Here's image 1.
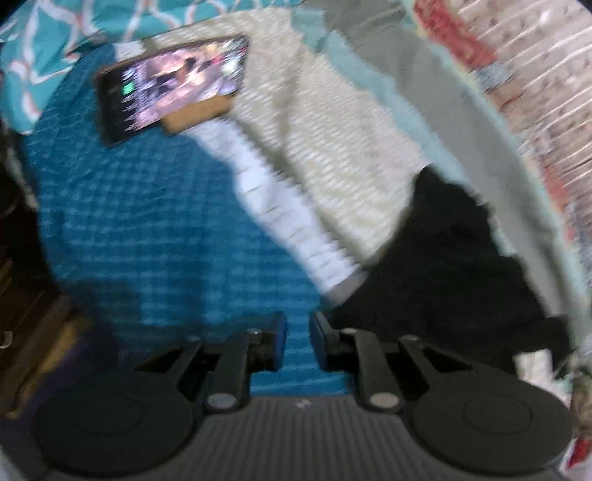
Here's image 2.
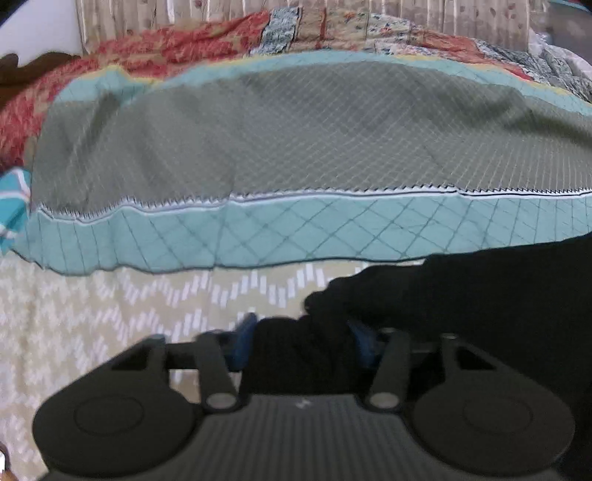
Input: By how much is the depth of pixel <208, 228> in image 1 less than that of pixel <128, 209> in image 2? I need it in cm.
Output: 8.6 cm
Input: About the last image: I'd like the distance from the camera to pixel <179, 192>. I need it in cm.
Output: 28.3 cm
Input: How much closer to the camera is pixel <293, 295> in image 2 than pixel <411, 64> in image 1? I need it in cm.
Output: 28.0 cm
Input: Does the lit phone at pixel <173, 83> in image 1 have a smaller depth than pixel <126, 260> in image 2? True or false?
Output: true
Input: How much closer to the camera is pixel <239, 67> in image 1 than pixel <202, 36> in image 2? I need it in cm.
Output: 31.7 cm
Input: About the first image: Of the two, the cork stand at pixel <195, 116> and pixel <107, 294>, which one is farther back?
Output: the cork stand at pixel <195, 116>
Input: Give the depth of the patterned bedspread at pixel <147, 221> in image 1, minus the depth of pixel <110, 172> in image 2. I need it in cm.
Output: -13.9 cm
